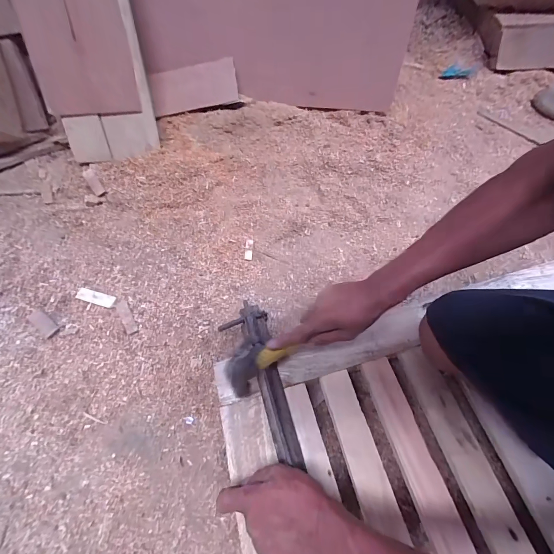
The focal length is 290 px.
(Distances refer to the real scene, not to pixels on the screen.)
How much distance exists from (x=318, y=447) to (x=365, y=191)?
57.2 cm

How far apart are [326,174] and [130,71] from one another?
20.14 inches

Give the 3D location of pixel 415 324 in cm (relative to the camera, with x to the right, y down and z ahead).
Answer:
(25.7, 8.8, 53.6)

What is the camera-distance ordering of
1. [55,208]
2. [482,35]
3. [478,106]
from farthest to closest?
[482,35] > [478,106] > [55,208]

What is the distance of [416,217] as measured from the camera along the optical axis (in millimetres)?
716

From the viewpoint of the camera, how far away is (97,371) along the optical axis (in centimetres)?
57.3

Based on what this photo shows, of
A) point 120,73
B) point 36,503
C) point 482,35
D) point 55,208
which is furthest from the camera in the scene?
point 482,35

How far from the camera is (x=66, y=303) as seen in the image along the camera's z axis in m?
0.629

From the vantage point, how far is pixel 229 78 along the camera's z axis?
701 millimetres

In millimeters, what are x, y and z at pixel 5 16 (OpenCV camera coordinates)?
(-593, -570, 631)

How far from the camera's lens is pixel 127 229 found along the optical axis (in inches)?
27.18

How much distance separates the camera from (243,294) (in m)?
0.636

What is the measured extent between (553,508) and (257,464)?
1.373 feet

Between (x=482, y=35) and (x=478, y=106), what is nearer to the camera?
(x=478, y=106)

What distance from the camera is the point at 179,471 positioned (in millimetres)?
516

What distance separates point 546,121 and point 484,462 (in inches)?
38.60

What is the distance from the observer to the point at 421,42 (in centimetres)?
102.0

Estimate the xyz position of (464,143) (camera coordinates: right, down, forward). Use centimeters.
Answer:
(52.0, -37.0, 80.2)

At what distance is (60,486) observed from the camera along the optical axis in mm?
501

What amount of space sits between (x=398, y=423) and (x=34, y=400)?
2.173 feet

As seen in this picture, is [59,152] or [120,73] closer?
[120,73]

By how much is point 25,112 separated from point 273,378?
2.900 feet

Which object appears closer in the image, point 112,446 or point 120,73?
point 112,446
